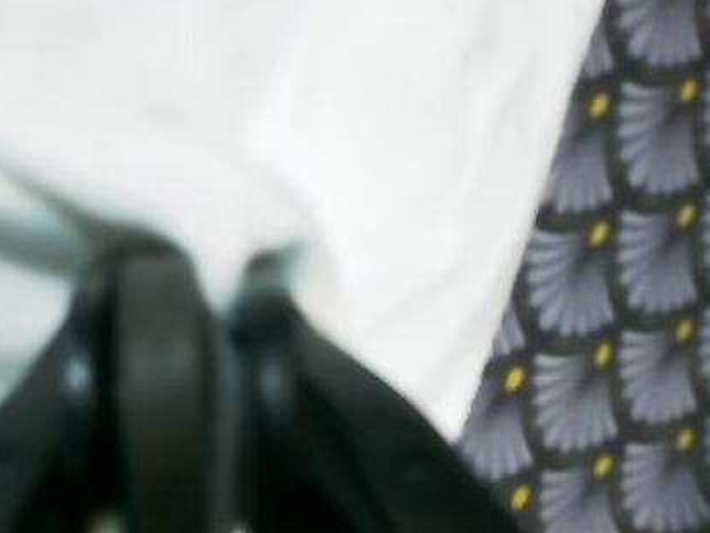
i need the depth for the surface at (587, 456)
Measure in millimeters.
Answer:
approximately 234 millimeters
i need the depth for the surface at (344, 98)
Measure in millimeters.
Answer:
approximately 180 millimeters
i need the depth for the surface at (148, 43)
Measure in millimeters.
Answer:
approximately 156 millimeters
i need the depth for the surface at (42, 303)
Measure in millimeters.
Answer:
approximately 141 millimeters
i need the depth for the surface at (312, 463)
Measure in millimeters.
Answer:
approximately 88 millimeters
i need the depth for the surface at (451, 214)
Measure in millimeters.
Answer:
approximately 194 millimeters
